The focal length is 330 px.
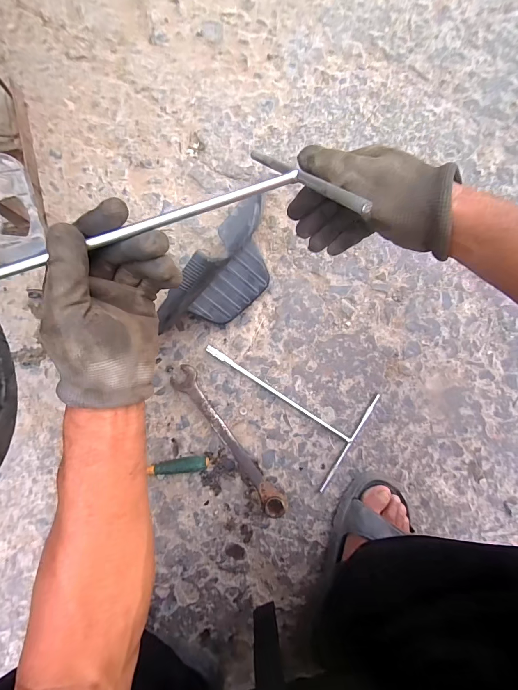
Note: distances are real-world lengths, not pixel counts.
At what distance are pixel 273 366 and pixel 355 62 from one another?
1.952ft

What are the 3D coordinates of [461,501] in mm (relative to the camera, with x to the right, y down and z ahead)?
(333, 258, 542)

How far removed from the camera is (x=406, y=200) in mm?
240

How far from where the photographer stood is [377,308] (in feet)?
1.87

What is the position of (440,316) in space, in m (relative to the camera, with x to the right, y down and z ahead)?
(0.314, -0.049, 0.569)

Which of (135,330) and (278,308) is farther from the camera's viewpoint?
(278,308)

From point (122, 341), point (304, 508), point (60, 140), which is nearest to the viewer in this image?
point (122, 341)

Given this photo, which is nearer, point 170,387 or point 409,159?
point 409,159

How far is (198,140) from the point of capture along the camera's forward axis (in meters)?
0.59

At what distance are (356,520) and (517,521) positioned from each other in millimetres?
294

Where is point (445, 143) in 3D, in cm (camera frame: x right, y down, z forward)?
(34.3, -37.1, 60.3)

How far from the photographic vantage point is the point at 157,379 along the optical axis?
1.774 ft

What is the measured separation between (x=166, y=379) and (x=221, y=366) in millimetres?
93

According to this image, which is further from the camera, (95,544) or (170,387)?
(170,387)

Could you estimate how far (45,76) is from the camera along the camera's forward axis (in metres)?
0.60

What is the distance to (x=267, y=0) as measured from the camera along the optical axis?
624mm

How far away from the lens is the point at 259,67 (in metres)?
0.61

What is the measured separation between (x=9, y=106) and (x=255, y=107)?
43.8cm

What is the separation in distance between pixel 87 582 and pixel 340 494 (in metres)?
0.39

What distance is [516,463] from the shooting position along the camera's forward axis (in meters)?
0.55

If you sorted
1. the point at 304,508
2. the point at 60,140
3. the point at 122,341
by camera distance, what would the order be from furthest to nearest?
the point at 60,140 > the point at 304,508 > the point at 122,341

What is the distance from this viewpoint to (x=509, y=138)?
60.9cm

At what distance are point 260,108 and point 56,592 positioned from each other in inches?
28.53
